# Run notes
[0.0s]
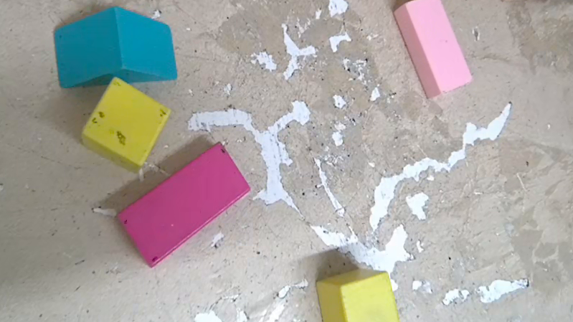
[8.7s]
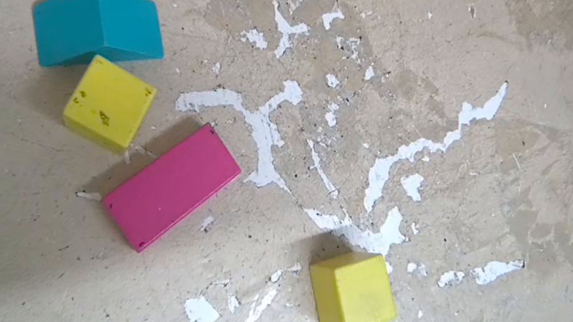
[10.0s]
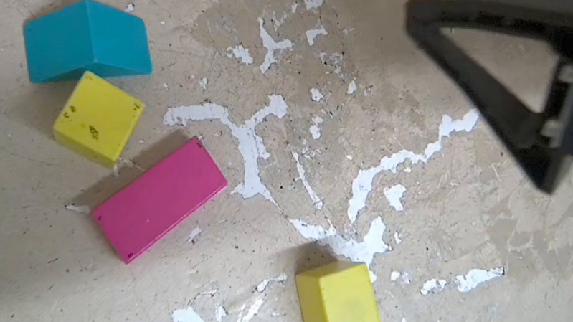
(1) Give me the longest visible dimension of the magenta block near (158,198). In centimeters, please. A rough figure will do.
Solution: about 6 cm
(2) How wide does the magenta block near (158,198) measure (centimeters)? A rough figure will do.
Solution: about 3 cm
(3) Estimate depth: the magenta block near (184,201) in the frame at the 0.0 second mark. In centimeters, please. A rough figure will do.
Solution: about 24 cm
